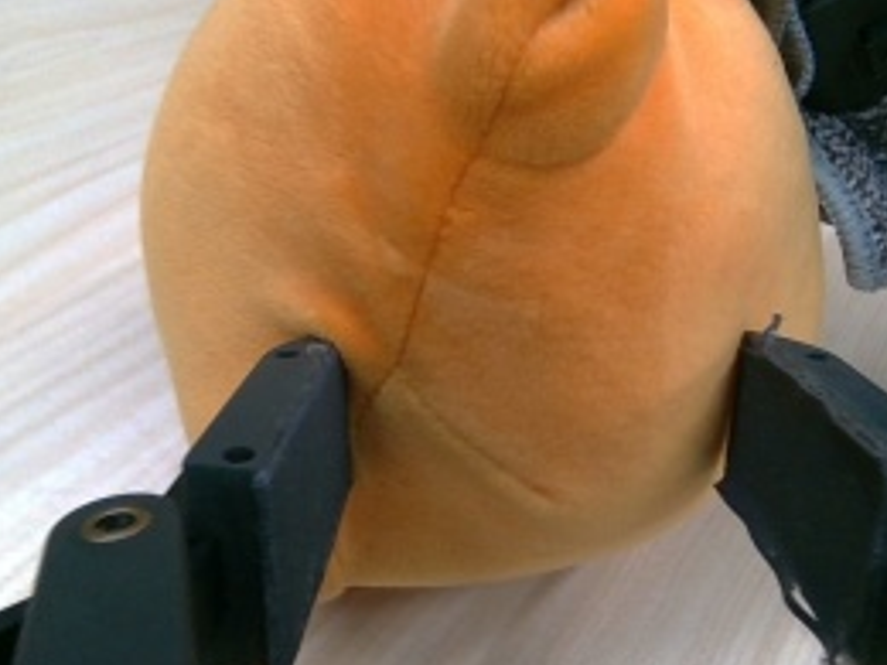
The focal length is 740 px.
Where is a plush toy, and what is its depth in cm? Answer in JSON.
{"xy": [489, 267], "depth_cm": 8.1}
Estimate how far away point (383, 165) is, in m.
0.080
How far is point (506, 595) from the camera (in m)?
0.158
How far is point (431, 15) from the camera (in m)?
0.072
